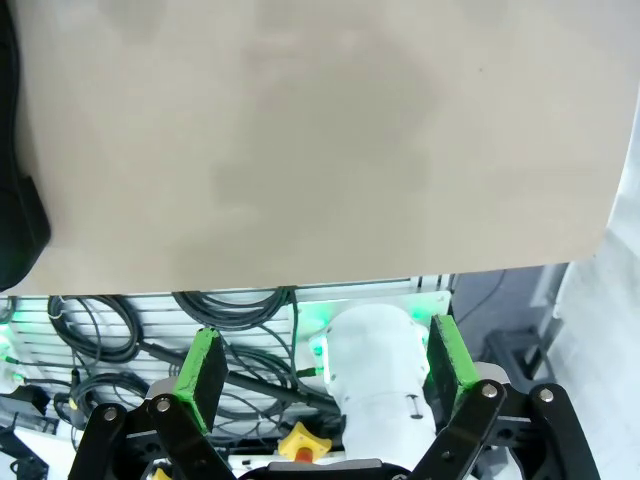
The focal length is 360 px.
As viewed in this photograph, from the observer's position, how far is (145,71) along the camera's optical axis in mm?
211

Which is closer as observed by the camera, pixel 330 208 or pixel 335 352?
pixel 330 208

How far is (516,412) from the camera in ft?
0.28

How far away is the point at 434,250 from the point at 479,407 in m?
0.23

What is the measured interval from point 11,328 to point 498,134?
85.6 cm

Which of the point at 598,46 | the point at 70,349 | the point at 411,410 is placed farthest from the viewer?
the point at 70,349

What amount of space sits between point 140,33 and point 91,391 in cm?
71.3

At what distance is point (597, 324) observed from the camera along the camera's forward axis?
1.24m

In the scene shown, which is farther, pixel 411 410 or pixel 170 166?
pixel 411 410

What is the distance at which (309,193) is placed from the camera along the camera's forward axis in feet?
0.89

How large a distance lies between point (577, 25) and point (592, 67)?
3.9 centimetres

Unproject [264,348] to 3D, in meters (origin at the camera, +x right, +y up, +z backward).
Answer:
(-0.092, -0.162, -0.574)

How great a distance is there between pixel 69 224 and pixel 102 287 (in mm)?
73

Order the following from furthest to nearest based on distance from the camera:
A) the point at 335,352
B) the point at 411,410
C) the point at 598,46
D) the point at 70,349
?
the point at 70,349
the point at 335,352
the point at 411,410
the point at 598,46

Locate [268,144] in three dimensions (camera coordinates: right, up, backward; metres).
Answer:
(-0.037, 0.074, -0.249)

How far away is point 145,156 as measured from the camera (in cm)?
24.6

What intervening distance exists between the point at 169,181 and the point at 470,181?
0.775 ft

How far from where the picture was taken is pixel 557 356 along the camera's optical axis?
62.16 inches

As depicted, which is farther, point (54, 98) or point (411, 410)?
point (411, 410)

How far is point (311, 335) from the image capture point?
0.54 meters

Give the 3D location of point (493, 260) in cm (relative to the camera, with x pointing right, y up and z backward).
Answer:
(16.3, -1.1, -31.6)

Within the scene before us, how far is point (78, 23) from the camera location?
0.18 m

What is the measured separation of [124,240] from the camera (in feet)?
0.94
